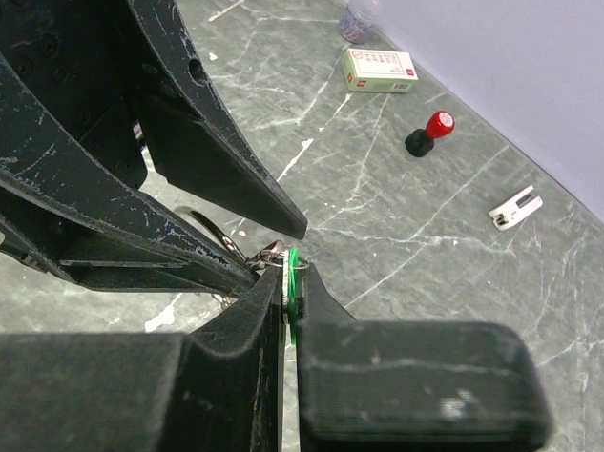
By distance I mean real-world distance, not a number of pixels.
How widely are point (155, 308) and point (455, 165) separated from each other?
492 millimetres

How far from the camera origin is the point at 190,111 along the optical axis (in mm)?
138

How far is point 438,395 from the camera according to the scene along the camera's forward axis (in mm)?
31

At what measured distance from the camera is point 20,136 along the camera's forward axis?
8.7 cm

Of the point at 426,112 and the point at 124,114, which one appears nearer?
the point at 124,114

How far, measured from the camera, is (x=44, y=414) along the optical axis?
30mm

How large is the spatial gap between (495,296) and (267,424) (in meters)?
0.560

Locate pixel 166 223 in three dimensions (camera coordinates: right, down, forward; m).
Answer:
(-0.044, -0.001, 0.122)

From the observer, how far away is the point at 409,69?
589 mm

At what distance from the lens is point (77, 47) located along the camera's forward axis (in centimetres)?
11.9

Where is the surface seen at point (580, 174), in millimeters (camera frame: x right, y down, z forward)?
(505, -94, 662)

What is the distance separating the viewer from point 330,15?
2.054ft

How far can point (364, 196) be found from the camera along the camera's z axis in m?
0.525

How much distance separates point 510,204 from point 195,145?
56.1 centimetres

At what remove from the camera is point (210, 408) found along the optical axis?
39mm

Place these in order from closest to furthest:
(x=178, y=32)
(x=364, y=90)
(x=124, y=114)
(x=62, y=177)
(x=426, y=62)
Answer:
(x=62, y=177) < (x=178, y=32) < (x=124, y=114) < (x=364, y=90) < (x=426, y=62)

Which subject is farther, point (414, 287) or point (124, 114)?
point (414, 287)

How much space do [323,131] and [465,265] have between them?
0.933 ft

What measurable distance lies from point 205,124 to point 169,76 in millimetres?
21

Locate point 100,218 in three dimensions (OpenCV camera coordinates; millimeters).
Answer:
(-56, -2, 105)

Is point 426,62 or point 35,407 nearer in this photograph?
point 35,407

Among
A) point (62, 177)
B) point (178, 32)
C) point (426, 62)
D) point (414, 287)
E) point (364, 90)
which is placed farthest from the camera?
point (426, 62)

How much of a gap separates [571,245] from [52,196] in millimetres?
758
